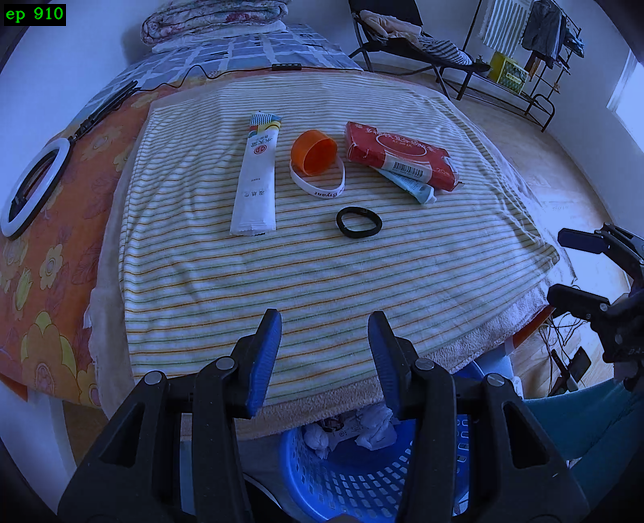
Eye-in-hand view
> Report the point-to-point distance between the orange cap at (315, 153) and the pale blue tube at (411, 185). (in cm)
11.0
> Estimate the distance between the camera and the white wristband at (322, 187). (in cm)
25.1
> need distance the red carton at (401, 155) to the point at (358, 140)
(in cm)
5.1
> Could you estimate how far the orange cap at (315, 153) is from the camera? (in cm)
23.9
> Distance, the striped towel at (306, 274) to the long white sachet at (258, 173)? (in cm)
10.9
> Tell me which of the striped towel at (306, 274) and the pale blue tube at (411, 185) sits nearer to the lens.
striped towel
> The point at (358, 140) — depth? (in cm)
24.8
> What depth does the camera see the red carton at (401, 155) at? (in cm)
25.2
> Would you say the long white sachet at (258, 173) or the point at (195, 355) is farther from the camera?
long white sachet at (258, 173)
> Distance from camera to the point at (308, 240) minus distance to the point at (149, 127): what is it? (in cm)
-6.6
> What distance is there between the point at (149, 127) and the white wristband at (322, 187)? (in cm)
30.4
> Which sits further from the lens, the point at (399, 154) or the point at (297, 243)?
point at (399, 154)
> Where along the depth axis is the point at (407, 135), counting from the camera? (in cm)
32.6
